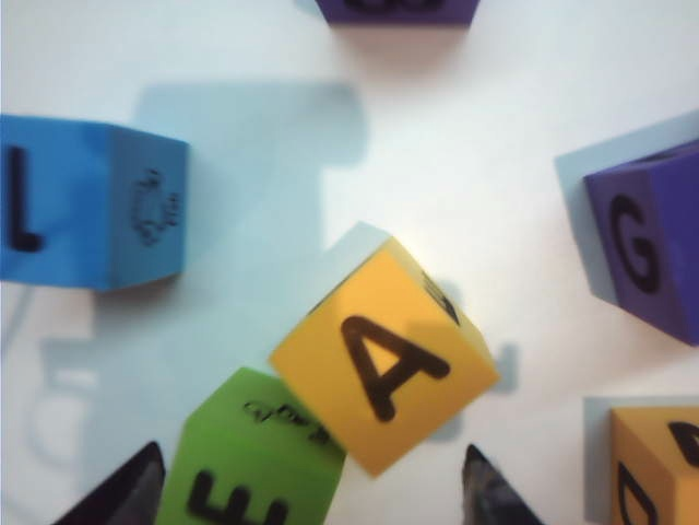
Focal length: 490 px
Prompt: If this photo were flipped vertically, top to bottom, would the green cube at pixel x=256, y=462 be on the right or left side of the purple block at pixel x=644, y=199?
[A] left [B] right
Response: A

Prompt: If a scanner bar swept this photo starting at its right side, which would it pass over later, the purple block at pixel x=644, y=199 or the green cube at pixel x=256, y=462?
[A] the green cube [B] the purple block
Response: A

